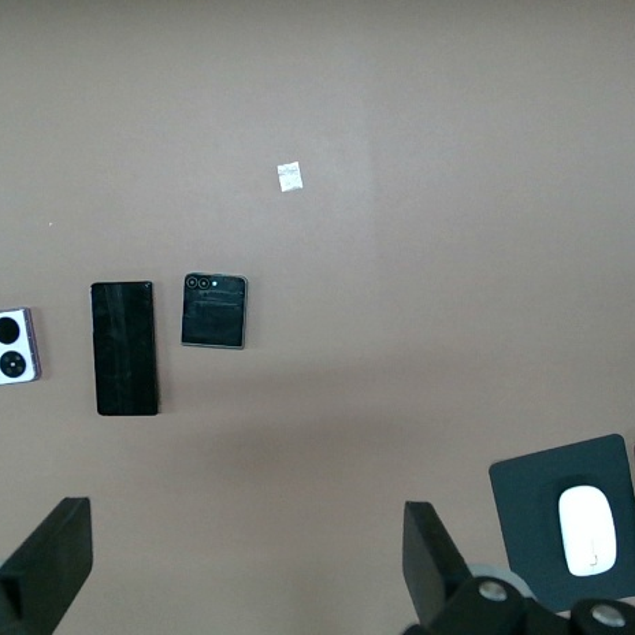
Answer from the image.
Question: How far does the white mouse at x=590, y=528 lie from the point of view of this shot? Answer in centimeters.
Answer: That's 61.9 cm.

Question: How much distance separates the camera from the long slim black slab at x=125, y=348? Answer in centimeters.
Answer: Maybe 61.7 cm.

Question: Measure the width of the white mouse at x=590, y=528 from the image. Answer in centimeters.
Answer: That'd be about 6.1 cm.

